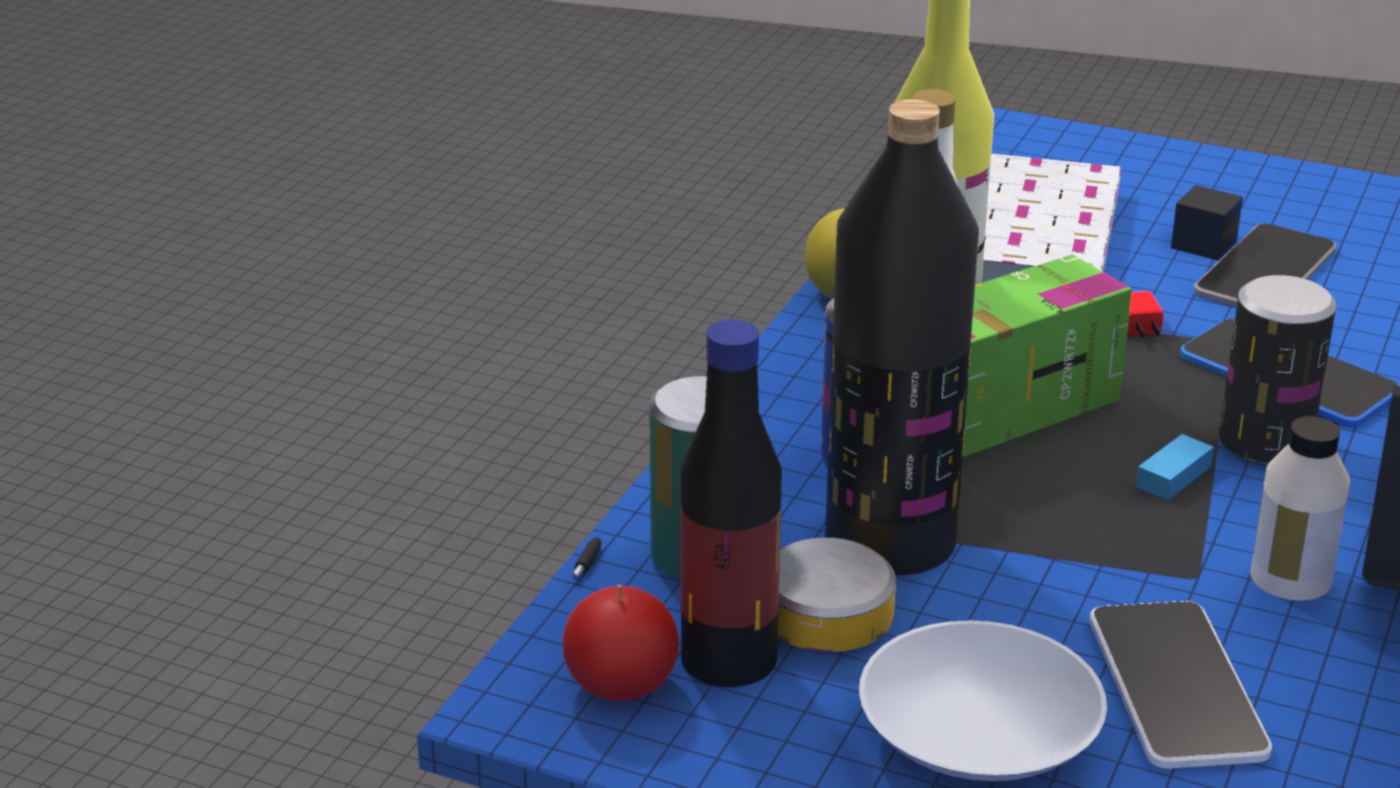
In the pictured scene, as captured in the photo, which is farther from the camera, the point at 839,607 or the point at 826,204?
the point at 826,204

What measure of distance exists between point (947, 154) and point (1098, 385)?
21.0cm

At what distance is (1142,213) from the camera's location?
76.15 inches

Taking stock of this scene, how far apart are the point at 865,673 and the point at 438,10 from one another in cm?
293.5

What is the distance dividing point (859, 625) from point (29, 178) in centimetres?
241.2

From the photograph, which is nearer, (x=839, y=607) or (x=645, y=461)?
(x=839, y=607)

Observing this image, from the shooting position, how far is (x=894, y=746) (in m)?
1.281

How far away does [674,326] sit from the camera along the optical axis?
306.2cm

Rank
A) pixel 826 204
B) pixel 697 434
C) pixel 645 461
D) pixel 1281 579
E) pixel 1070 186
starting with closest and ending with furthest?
pixel 697 434 < pixel 1281 579 < pixel 1070 186 < pixel 645 461 < pixel 826 204

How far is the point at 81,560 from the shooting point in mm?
2581

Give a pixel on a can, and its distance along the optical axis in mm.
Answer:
[833,596], 1390 mm

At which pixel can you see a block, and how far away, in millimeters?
(1206, 222), 1848 millimeters

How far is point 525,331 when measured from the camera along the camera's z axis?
3.049 metres

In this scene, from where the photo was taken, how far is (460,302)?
3120 millimetres

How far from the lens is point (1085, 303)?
5.231 ft

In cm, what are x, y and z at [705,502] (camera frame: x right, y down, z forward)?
(0.3, 6.3, 130.5)

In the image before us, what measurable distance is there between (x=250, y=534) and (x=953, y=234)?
1463mm

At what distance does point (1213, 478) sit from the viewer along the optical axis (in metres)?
1.572

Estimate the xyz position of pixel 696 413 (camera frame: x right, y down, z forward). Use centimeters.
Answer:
(-0.2, 1.2, 141.0)
